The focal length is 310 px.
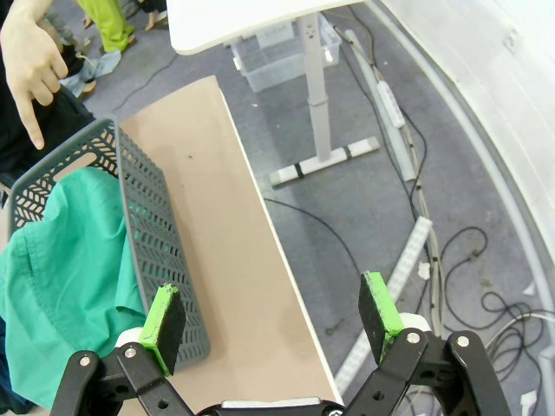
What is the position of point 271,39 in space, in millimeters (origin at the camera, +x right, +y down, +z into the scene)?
(-28, -1009, 1619)

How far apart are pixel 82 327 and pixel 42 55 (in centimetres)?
30.8

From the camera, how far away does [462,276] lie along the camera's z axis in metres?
1.105

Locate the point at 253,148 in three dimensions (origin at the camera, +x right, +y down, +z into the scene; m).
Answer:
(-0.109, -0.316, 1.467)

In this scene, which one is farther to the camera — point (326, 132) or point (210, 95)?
point (326, 132)

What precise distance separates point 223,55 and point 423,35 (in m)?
1.153

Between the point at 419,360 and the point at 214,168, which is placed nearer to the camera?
the point at 419,360

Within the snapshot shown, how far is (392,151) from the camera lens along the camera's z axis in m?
1.330

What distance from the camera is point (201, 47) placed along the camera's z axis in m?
0.520

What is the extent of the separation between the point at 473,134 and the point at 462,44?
427 millimetres

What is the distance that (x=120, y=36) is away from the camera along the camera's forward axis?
73.67 inches

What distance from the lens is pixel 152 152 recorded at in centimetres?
44.8

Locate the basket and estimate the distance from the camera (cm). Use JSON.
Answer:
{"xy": [147, 217], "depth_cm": 31.8}

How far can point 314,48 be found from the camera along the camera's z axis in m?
0.721

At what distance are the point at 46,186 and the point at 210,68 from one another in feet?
5.133

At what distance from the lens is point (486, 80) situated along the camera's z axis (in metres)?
1.028

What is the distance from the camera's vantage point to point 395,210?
1.253 m

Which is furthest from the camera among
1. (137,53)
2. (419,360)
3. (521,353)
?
(137,53)
